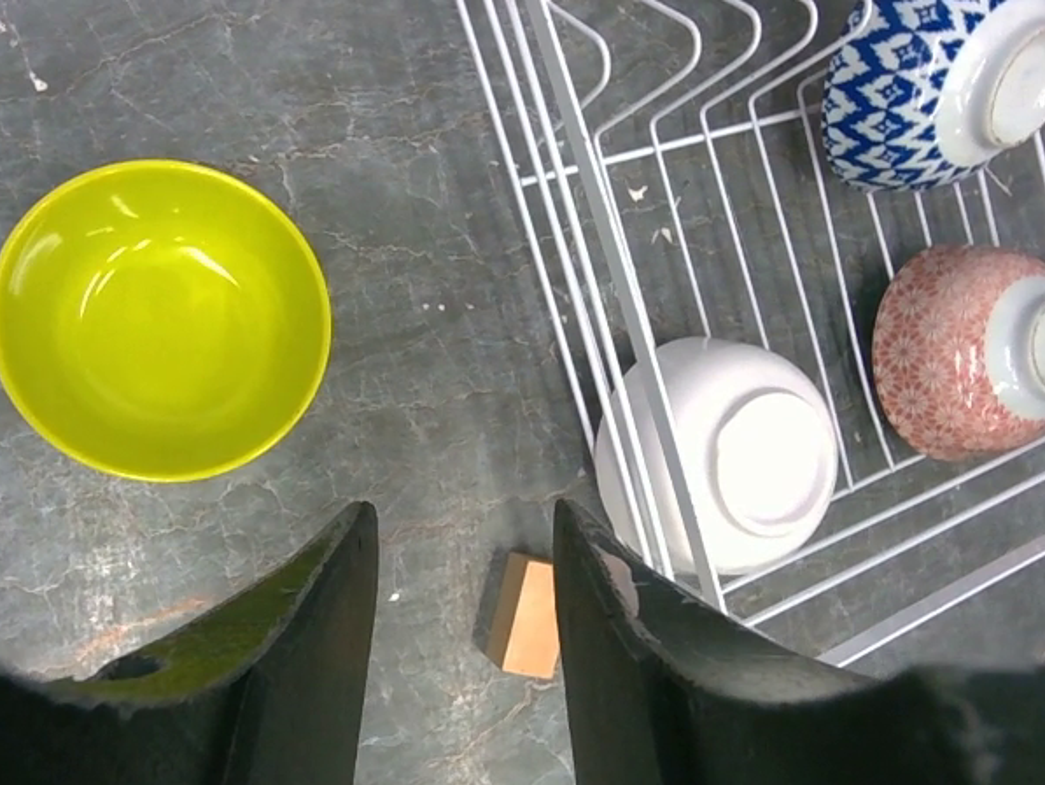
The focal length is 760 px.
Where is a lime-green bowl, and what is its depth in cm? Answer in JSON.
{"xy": [158, 307], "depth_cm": 30.2}
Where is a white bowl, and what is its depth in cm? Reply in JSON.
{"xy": [757, 433], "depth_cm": 30.2}
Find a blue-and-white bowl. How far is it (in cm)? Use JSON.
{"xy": [947, 83], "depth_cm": 31.2}
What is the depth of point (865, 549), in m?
0.418
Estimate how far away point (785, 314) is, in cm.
40.3
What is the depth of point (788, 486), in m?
0.310
